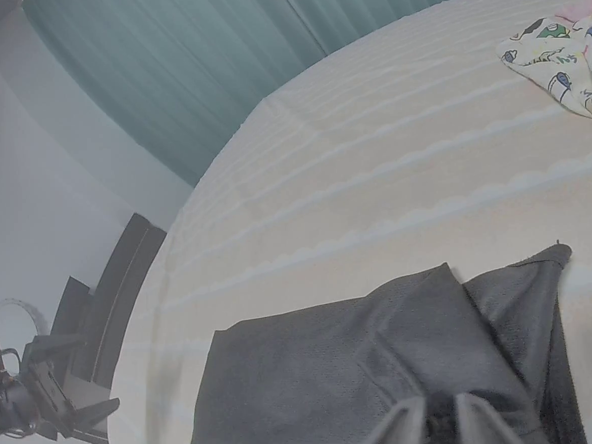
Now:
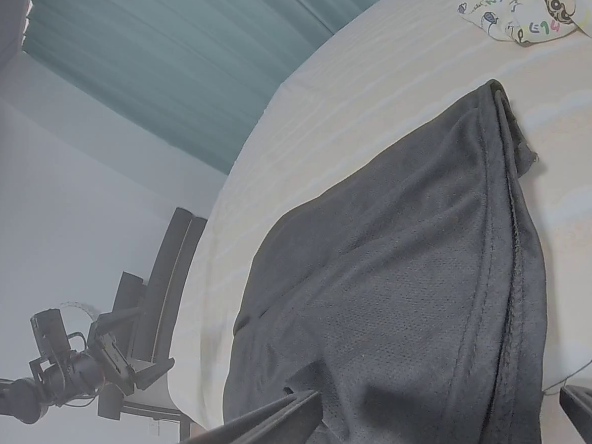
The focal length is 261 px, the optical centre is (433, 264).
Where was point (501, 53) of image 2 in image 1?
[583, 134]
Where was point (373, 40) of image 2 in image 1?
[381, 69]
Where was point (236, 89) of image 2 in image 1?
[216, 96]
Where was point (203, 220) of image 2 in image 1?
[160, 233]
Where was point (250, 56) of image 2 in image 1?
[236, 63]
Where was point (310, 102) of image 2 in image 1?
[298, 130]
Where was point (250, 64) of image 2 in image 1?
[235, 71]
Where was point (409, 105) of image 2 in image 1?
[455, 176]
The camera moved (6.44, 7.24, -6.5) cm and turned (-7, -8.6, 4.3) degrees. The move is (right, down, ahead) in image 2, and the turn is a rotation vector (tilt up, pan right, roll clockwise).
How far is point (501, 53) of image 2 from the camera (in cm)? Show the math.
In image 1: (583, 134)
Lens distortion: too large to triangulate
Estimated depth ~ 20.4 cm
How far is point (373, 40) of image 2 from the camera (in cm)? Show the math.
In image 1: (381, 69)
Lens distortion: too large to triangulate
Estimated depth ~ 45.1 cm
